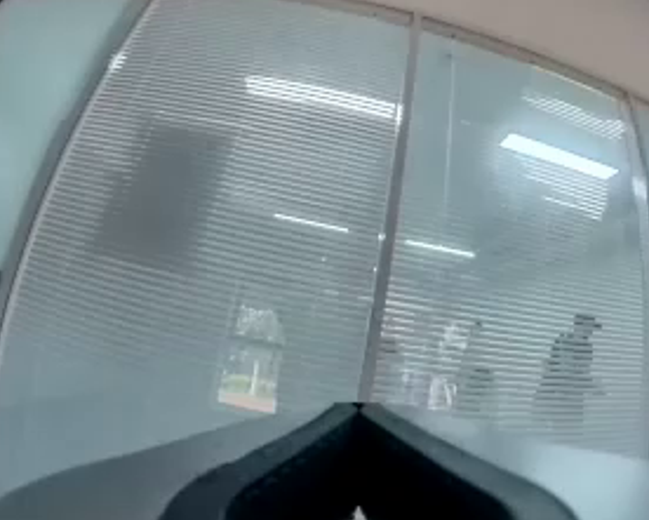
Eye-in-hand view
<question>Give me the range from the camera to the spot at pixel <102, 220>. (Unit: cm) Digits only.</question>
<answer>100.0</answer>
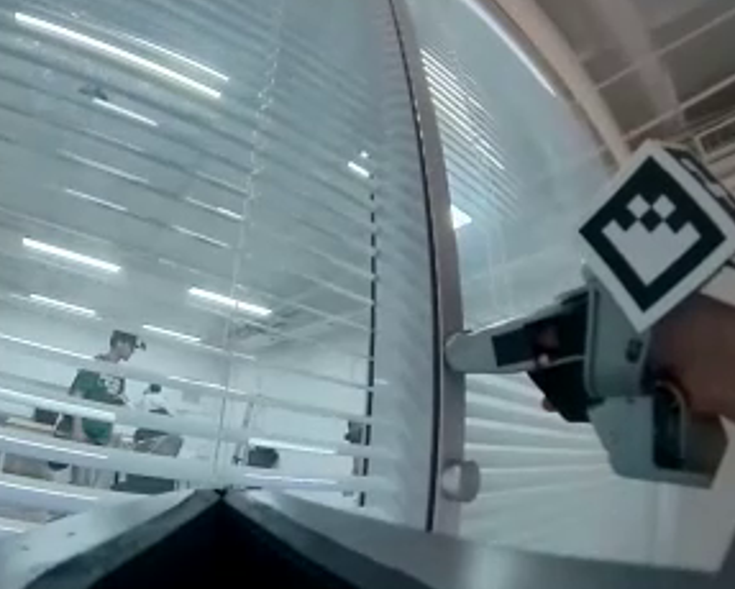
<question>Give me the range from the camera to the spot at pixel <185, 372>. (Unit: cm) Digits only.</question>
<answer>19.0</answer>
